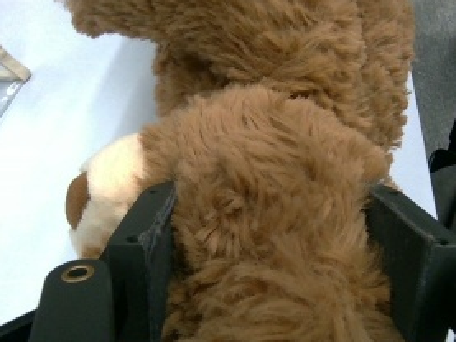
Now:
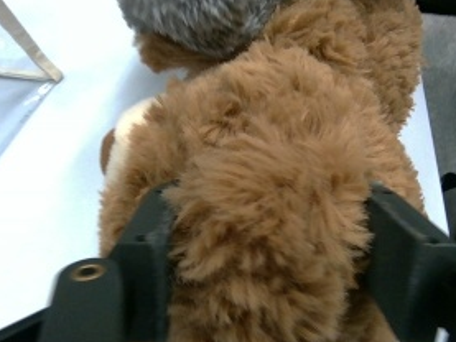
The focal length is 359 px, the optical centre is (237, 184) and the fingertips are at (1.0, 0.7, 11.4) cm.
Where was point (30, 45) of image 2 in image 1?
out of view
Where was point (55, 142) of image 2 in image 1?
[28, 147]
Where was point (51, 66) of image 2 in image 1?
[17, 64]
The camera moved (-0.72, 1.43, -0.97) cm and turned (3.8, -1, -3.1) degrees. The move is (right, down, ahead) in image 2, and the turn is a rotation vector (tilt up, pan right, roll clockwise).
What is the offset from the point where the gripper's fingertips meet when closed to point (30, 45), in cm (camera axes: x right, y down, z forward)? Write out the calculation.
Same point in image 1: out of view, so can't triangulate
Depth by eye ≈ 26.9 cm
Right of the camera ≈ -15.7 cm
Down from the camera ≈ -10.6 cm
From the fingertips = (right, down, depth) − fingertips = (-15.7, -10.6, 26.9) − (1.0, 0.7, 11.4) = (-16.7, -11.3, 15.5) cm
Is that point where the fingertips would close? no
